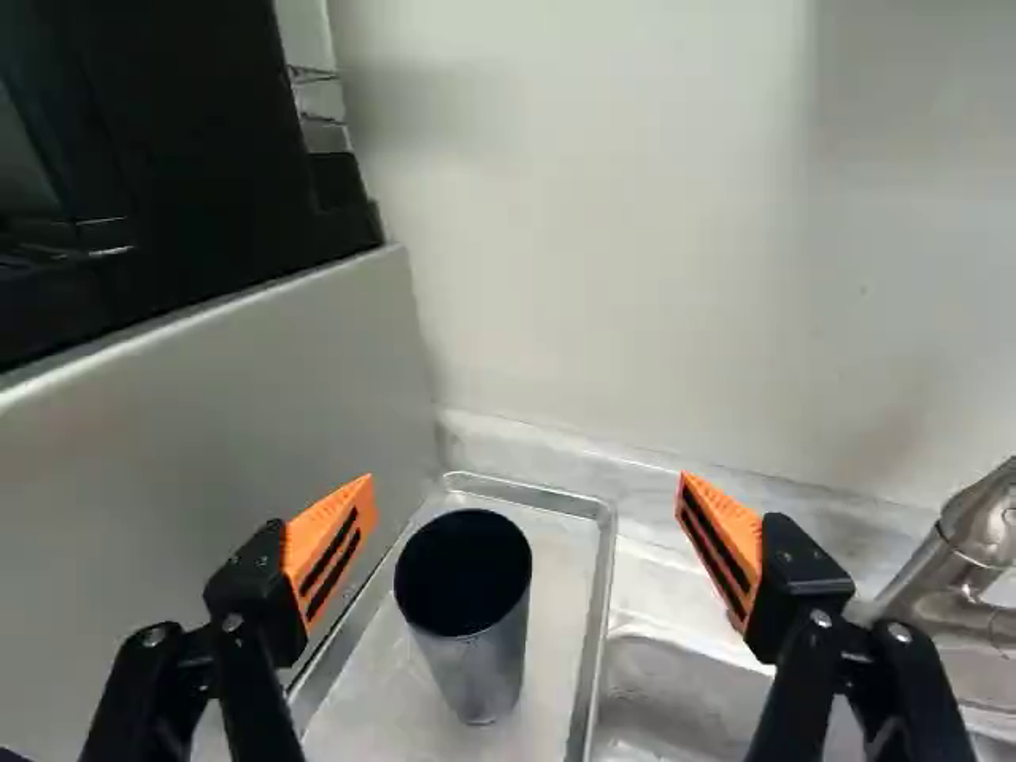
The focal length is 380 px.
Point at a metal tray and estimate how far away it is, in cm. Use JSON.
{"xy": [365, 699], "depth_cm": 31.9}
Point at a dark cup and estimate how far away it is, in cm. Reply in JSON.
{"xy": [464, 570], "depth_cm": 29.6}
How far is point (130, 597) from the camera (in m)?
0.18
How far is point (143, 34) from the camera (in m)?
0.16
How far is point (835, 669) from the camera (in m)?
0.09
